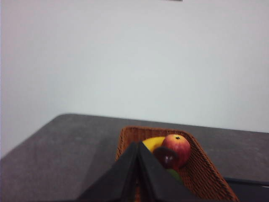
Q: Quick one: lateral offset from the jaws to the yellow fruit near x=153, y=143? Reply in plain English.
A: Relative to the jaws, the side-to-side position of the yellow fruit near x=153, y=143 is 3.9 cm to the right.
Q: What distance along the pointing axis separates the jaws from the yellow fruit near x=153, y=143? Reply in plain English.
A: Along the tool axis, the yellow fruit near x=153, y=143 sits beyond the tool tip by 30.8 cm.
